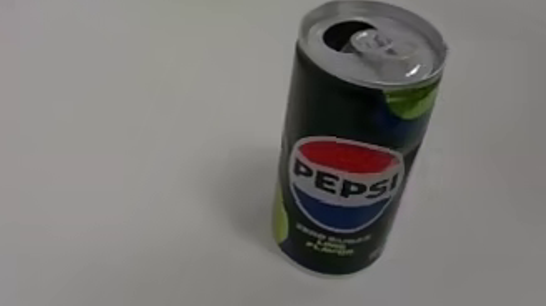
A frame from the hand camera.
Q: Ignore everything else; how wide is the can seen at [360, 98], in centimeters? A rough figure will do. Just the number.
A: 5
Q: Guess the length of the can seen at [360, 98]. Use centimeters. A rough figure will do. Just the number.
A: 11
